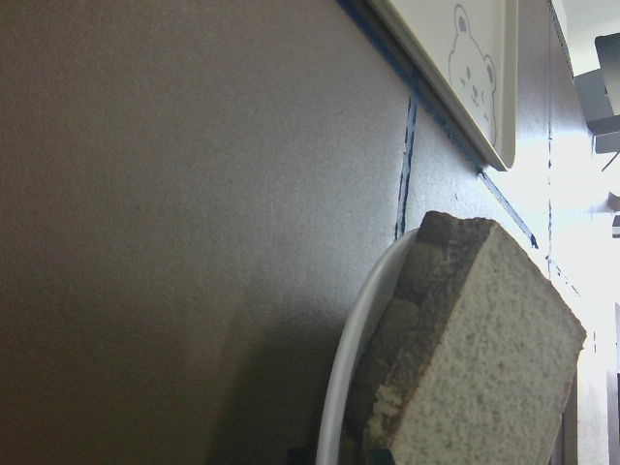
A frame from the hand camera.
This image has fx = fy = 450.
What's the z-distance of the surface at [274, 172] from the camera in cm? 17.6 cm
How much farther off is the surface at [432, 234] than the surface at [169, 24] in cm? 4.1 cm
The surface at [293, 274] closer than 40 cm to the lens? yes
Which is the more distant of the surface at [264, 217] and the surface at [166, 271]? the surface at [264, 217]
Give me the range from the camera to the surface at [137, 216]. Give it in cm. 13.0 cm
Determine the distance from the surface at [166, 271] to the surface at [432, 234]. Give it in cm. 10.5 cm
